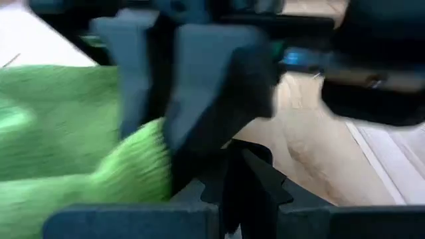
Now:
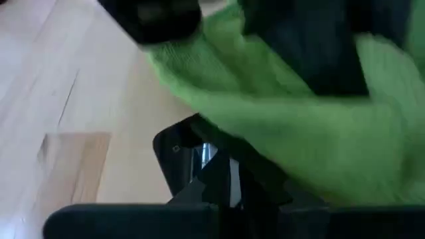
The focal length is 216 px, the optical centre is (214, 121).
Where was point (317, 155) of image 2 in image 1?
out of view
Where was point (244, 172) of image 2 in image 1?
on the gripper
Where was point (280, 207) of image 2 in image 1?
on the gripper
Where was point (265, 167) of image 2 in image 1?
on the gripper
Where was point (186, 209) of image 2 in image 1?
on the gripper
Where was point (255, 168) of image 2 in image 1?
on the gripper
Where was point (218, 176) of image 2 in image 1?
on the gripper
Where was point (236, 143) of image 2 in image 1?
moved
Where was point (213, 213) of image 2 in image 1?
on the gripper
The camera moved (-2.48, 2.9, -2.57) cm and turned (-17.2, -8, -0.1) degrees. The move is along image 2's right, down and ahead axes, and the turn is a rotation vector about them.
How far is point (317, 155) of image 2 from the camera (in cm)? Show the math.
Match in image 1: out of view, so can't triangulate
Estimated depth ≈ 9.4 cm
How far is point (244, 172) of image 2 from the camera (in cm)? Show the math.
Match in image 1: it moves with the camera, so can't triangulate
Estimated depth ≈ 8.7 cm
